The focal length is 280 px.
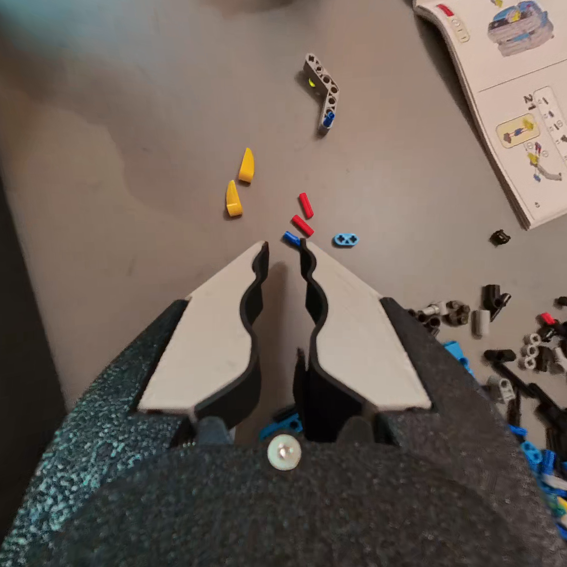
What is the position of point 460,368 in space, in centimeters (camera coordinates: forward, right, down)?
(7.1, 4.5, 2.1)

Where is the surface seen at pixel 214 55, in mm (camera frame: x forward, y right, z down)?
(182, -46, -152)

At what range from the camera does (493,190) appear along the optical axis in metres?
0.195

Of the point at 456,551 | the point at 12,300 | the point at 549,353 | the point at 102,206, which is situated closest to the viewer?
the point at 456,551

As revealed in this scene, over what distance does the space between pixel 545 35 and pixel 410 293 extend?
0.225 meters

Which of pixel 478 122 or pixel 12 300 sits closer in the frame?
pixel 12 300

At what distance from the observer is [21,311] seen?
0.472 feet

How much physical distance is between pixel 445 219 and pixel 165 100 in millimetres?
199

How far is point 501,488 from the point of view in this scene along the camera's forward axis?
5.1cm

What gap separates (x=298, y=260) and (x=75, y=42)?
19.3 centimetres

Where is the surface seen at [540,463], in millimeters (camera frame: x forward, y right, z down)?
(175, 158, 110)

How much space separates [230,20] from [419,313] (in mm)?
231

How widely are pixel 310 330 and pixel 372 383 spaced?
10.2cm

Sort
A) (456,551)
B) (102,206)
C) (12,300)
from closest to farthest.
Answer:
(456,551) < (12,300) < (102,206)

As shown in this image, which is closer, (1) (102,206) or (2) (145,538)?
(2) (145,538)

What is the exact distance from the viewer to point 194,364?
0.074 metres

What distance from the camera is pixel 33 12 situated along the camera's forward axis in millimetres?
170

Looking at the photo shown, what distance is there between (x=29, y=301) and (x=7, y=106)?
0.382ft

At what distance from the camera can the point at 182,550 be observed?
0.043 m

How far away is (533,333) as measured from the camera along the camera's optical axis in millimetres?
187

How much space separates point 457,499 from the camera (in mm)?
47

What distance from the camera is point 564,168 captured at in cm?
20.1

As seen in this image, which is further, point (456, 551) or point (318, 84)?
point (318, 84)
